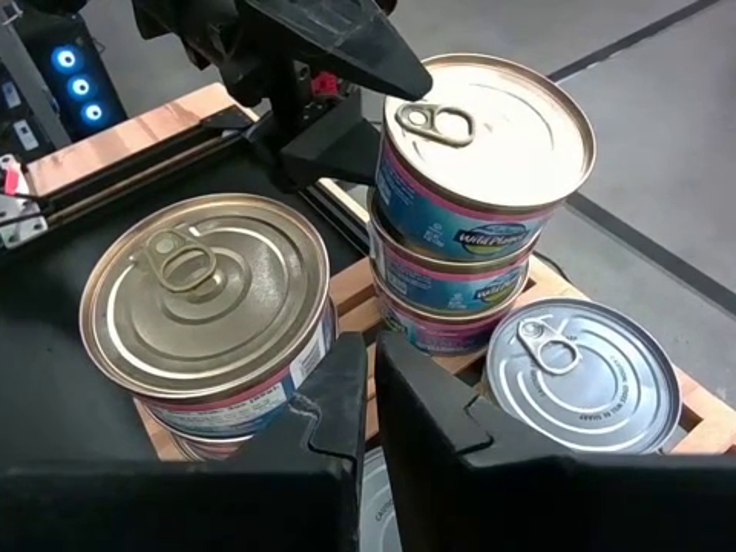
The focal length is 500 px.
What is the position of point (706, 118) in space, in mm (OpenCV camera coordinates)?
(1431, -668, 2207)

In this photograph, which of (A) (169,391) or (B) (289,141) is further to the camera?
(B) (289,141)

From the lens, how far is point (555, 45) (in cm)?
262.3

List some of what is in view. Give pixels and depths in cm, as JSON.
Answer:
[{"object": "silver lid", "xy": [207, 292], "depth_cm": 16.6}, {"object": "top can", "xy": [485, 146], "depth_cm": 19.6}, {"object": "low single can", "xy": [581, 376], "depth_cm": 24.3}]

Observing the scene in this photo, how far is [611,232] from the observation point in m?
1.821

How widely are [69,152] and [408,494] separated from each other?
2.618 feet

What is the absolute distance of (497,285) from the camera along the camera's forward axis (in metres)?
0.231

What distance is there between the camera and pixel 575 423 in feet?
0.752

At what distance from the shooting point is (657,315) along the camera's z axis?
159.8cm

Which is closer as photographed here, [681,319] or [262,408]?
[262,408]

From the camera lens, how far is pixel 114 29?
2.755m

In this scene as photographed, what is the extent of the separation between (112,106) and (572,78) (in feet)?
6.959

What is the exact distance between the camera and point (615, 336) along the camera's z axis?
25.5cm

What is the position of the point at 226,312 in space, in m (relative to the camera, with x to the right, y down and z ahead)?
(-0.047, 0.012, 0.163)

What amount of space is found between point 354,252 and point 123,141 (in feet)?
1.378

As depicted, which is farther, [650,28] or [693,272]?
[650,28]

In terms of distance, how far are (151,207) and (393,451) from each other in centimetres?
61.8

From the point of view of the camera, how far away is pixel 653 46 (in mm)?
2580
